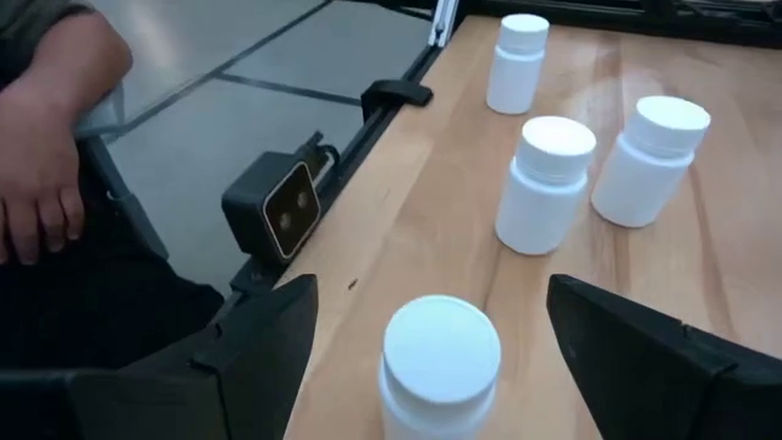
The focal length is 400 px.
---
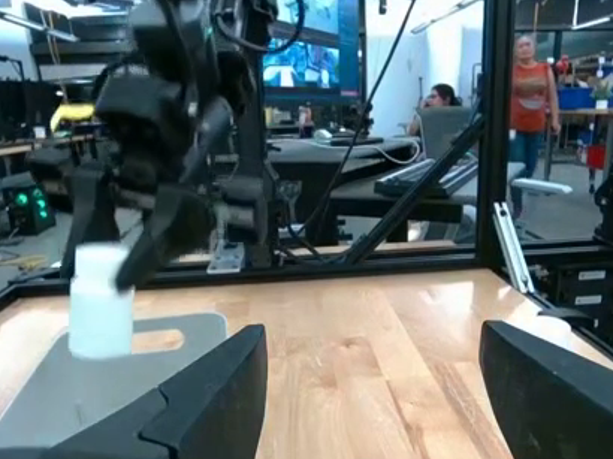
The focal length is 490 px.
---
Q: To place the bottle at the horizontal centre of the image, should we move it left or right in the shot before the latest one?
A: left
